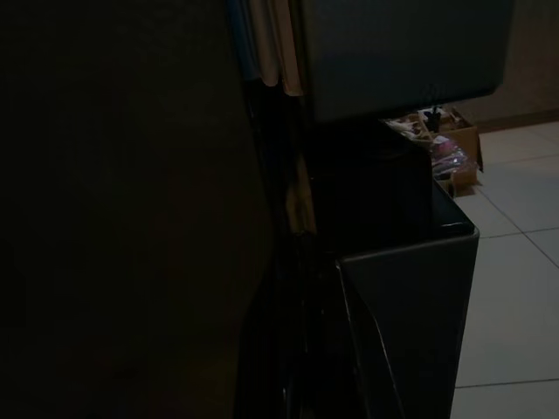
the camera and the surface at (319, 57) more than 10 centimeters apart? nope
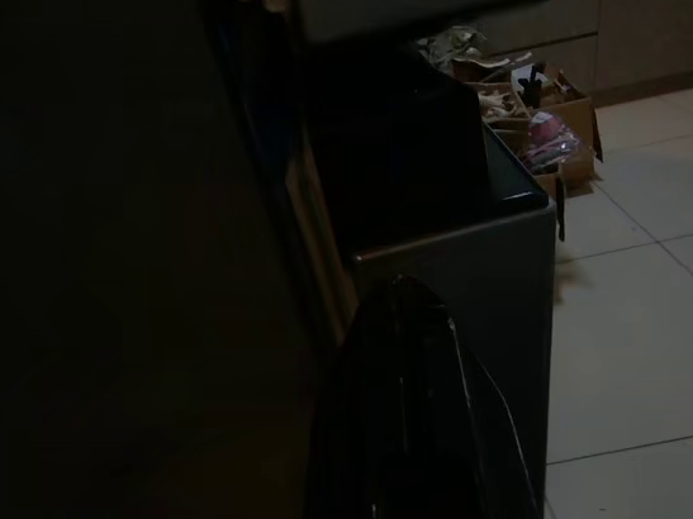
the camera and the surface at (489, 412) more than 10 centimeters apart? nope
